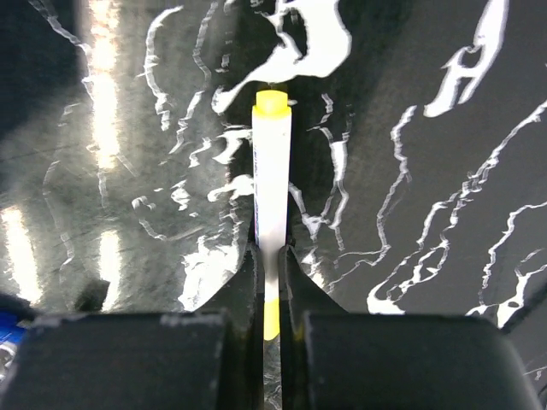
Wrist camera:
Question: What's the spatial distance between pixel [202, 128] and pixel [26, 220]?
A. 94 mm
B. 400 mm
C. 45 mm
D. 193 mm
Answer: A

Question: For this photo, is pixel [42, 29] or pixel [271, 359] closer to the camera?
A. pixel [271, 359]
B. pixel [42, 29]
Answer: B

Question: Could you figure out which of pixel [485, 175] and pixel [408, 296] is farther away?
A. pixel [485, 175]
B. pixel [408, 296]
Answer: B

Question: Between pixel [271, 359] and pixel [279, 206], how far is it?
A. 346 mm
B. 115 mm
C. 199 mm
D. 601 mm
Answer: B

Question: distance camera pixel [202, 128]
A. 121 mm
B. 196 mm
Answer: A

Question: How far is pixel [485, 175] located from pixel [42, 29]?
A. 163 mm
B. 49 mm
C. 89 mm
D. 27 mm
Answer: A

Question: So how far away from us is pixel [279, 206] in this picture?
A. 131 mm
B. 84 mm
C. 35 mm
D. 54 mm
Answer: A

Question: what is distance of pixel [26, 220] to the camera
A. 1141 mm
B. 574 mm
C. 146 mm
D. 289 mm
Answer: C

